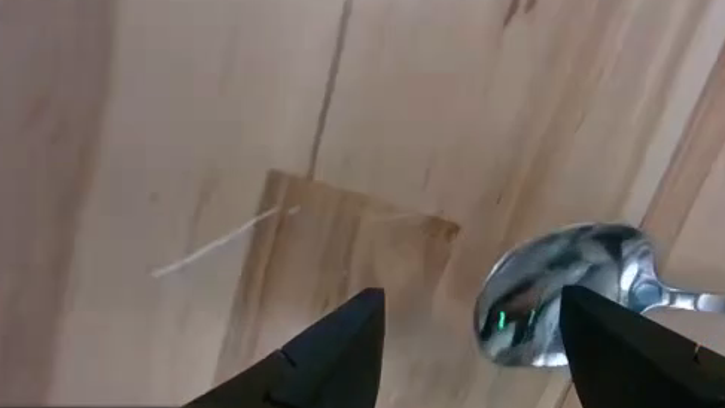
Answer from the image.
Which way, left or right, is the correct direction to pan the camera to centre the metal spoon @ (560, 311)?
Answer:
right
Pulling the metal spoon @ (560, 311) toward the side edge of the photo it's farthest from: left or right?
Answer:
left
